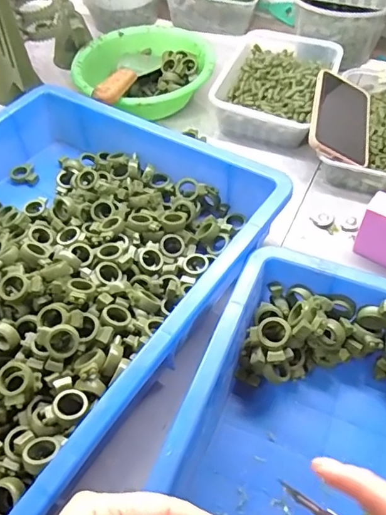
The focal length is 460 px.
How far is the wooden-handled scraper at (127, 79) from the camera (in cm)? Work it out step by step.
Endpoints: (94, 98), (151, 54)
True size: about 10.3 cm
Size in pixels = sqrt((151 - 94)^2 + (98 - 54)^2) = 72 px
Distance from the camera = focal length * true size / size in pixels = 460 * 10.3 / 72 = 65.8 cm
